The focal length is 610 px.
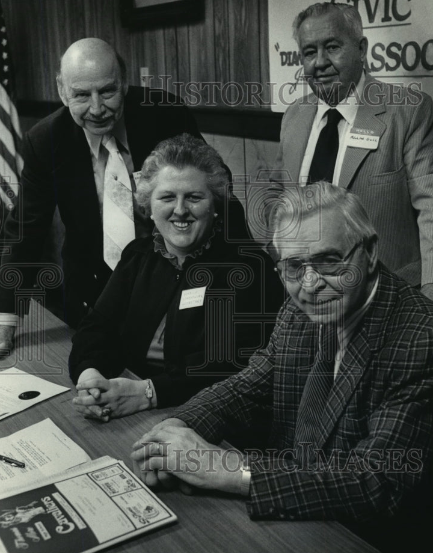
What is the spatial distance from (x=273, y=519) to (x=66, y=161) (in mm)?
1130

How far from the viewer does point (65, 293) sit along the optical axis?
6.14 ft

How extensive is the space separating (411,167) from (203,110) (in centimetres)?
58

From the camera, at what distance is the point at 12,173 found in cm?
183

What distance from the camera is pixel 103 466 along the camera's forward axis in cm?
150

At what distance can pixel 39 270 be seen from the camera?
6.10 ft

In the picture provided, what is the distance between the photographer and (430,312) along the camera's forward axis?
148 centimetres

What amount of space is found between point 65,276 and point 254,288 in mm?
586

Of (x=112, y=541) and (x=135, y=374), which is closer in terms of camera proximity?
(x=112, y=541)

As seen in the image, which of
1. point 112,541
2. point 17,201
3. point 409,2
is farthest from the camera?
point 17,201

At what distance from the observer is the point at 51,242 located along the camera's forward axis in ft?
6.03

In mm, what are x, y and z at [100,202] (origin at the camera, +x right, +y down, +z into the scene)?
(-340, -216, 1787)

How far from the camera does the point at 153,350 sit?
181cm

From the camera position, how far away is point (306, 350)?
160 cm

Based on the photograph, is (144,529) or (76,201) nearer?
(144,529)

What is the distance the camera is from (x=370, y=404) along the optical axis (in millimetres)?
1433

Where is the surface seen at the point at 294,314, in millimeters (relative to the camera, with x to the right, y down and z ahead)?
(207, 102, 1622)

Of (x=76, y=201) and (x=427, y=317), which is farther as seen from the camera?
(x=76, y=201)

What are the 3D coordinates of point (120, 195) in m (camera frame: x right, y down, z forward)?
(-0.28, -0.24, 1.77)

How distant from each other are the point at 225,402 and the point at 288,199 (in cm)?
57

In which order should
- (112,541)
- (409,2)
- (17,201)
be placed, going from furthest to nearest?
(17,201)
(409,2)
(112,541)

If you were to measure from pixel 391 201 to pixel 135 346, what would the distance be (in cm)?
84

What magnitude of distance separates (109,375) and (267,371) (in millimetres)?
471
